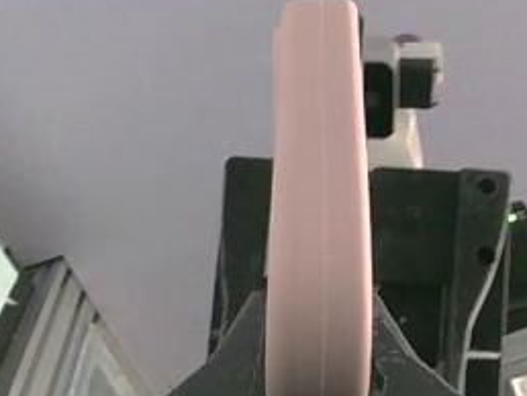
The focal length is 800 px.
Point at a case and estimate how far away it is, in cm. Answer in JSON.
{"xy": [323, 225], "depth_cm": 10.1}
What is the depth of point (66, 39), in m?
0.693
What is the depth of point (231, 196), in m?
0.343
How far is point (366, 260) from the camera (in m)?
0.099
